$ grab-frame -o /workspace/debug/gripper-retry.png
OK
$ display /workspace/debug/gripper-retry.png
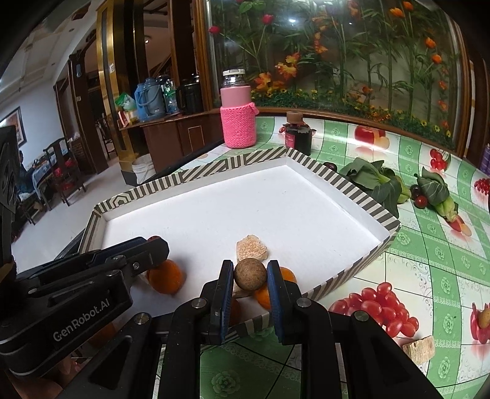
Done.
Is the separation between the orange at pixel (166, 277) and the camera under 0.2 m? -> Yes.
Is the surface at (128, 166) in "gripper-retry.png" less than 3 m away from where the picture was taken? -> Yes.
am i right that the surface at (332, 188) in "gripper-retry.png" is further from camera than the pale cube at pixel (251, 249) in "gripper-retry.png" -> Yes.
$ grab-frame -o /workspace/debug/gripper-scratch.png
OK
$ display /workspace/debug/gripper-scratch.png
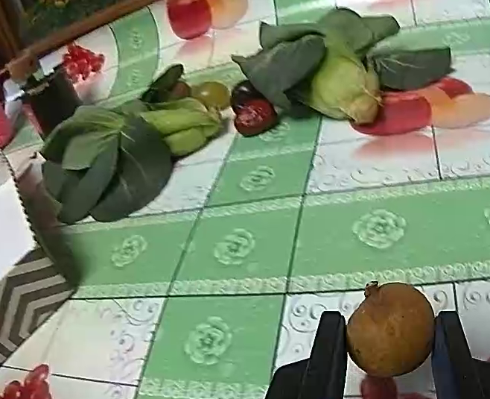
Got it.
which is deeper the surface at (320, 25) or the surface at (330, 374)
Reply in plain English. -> Measured from the camera, the farther of the surface at (320, 25) and the surface at (330, 374) is the surface at (320, 25).
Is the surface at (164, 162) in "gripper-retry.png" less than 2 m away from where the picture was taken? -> Yes.
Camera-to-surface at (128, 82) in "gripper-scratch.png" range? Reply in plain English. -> Relative to the camera, the surface at (128, 82) in "gripper-scratch.png" sits at a depth of 0.480 m.
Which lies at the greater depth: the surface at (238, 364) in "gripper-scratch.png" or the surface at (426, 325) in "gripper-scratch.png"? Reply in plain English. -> Comparing the surface at (238, 364) in "gripper-scratch.png" with the surface at (426, 325) in "gripper-scratch.png", the object at greater depth is the surface at (238, 364) in "gripper-scratch.png".
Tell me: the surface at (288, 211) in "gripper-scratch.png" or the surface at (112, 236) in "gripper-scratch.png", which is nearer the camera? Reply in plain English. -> Between the surface at (288, 211) in "gripper-scratch.png" and the surface at (112, 236) in "gripper-scratch.png", the one closer to the camera is the surface at (288, 211) in "gripper-scratch.png".
